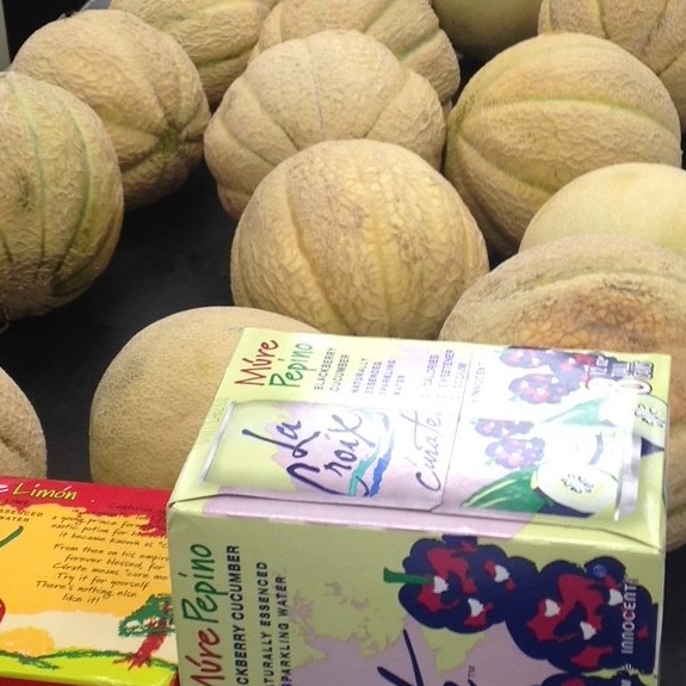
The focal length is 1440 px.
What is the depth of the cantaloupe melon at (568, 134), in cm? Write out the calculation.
Edges: (452, 185), (656, 76)
Physical size ≈ 19.8 cm
Size in pixels = √((656 − 452)² + (185 − 76)²) = 231 px
Depth = focal length × physical size / size in pixels = 1440 × 19.8 / 231 = 123.4 cm
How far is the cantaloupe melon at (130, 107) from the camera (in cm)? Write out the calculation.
Edges: (45, 25), (178, 188)
Physical size ≈ 19.9 cm
Size in pixels = √((178 − 45)² + (188 − 25)²) = 210 px
Depth = focal length × physical size / size in pixels = 1440 × 19.9 / 210 = 136.5 cm
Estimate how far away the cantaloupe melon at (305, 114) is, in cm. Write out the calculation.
Edges: (203, 155), (437, 93)
Physical size ≈ 21.4 cm
Size in pixels = √((437 − 203)² + (155 − 93)²) = 242 px
Depth = focal length × physical size / size in pixels = 1440 × 21.4 / 242 = 127.3 cm
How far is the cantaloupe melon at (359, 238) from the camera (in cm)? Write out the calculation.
Edges: (229, 252), (487, 251)
Physical size ≈ 19.3 cm
Size in pixels = √((487 − 229)² + (252 − 251)²) = 258 px
Depth = focal length × physical size / size in pixels = 1440 × 19.3 / 258 = 107.7 cm
